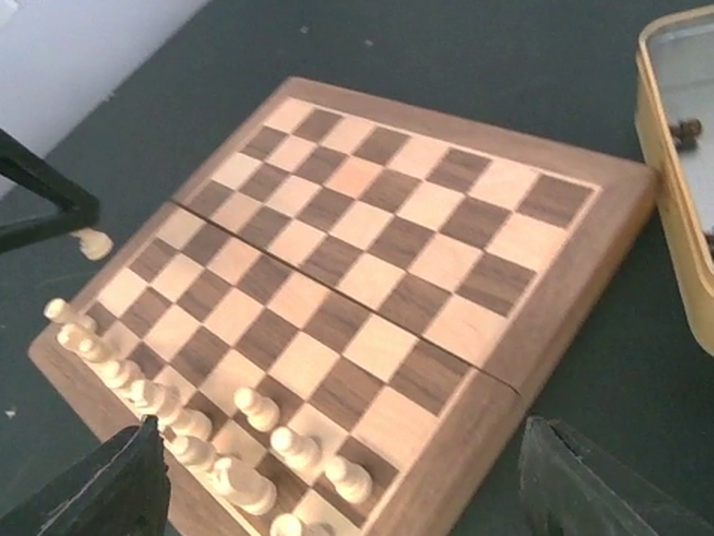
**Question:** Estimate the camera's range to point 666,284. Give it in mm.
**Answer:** 297 mm

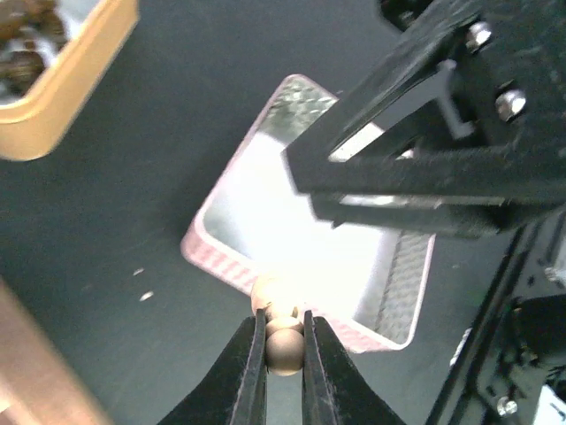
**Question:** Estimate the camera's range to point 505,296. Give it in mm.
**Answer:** 359 mm

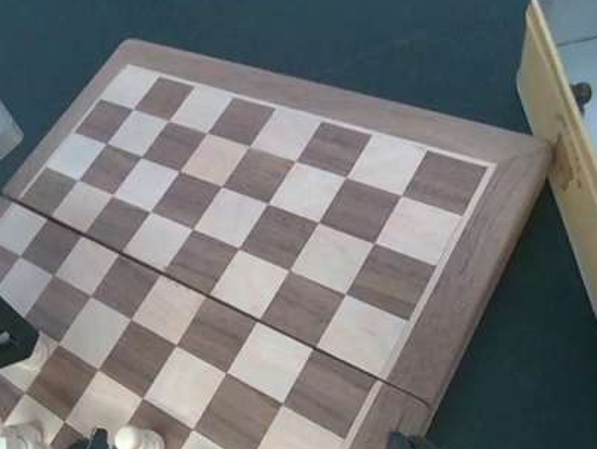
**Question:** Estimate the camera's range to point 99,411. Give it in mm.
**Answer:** 264 mm

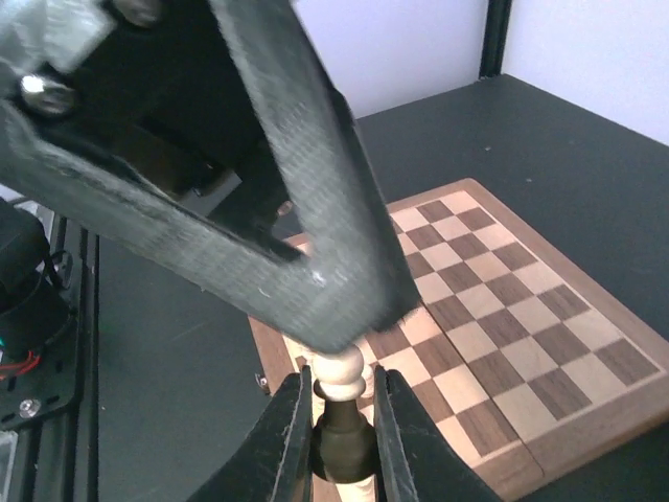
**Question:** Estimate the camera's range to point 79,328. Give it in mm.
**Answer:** 399 mm

